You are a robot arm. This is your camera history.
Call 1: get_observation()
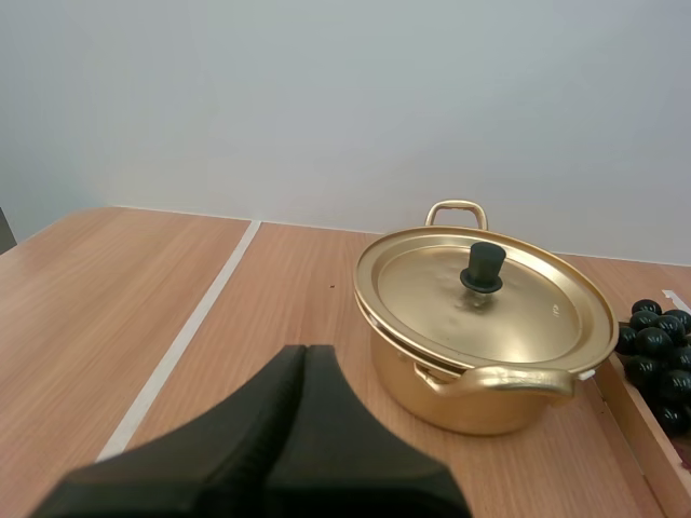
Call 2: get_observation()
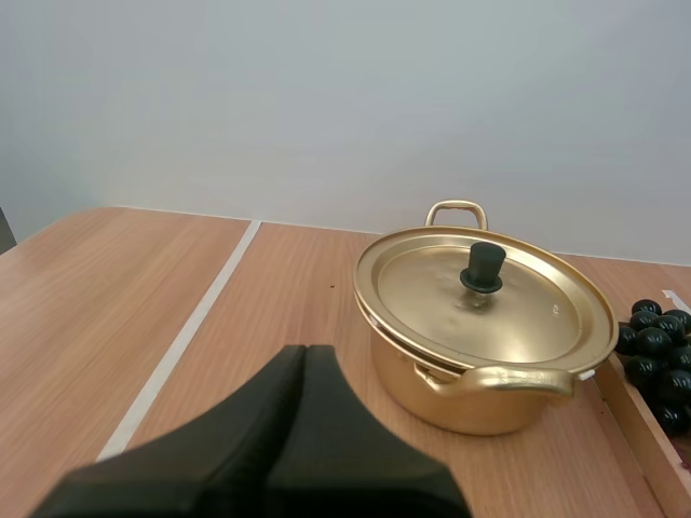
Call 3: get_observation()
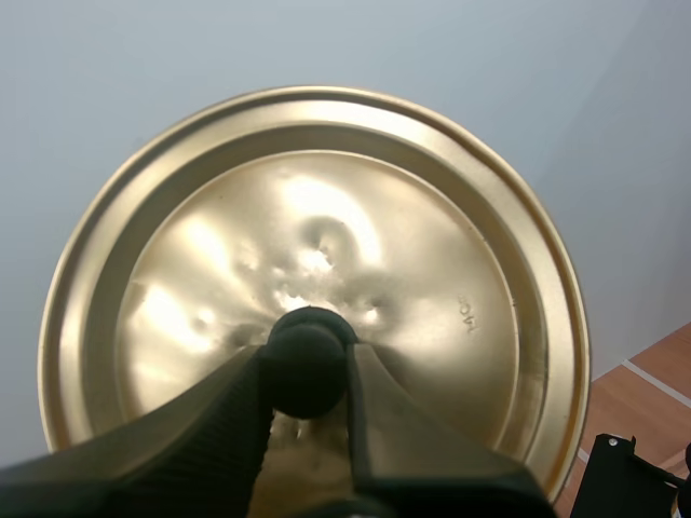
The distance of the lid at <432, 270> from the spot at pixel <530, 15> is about 38 cm.
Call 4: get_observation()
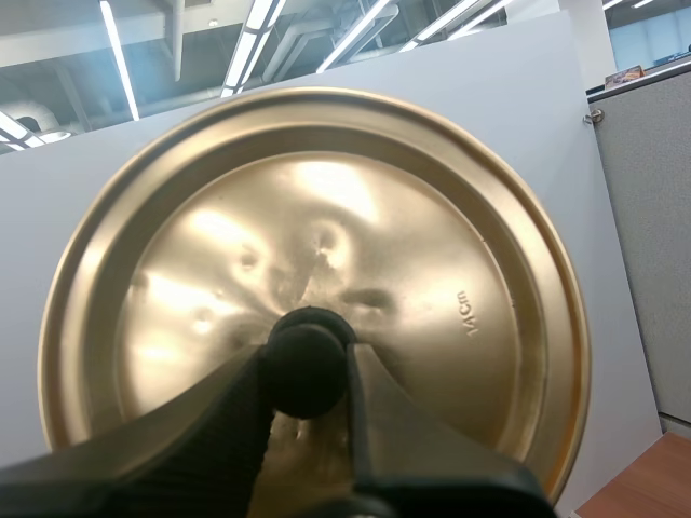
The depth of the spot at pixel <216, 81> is 401 cm.
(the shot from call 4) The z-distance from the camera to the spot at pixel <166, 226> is 15 cm.
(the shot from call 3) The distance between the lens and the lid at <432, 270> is 15 cm.
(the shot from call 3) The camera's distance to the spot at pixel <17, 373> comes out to 35 cm.
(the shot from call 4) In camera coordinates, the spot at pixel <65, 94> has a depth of 360 cm.
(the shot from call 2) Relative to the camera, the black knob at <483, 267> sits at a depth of 27 cm.
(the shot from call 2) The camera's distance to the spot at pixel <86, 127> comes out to 47 cm.
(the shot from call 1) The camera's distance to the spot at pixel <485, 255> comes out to 27 cm.
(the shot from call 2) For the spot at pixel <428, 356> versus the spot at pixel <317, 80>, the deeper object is the spot at pixel <317, 80>.
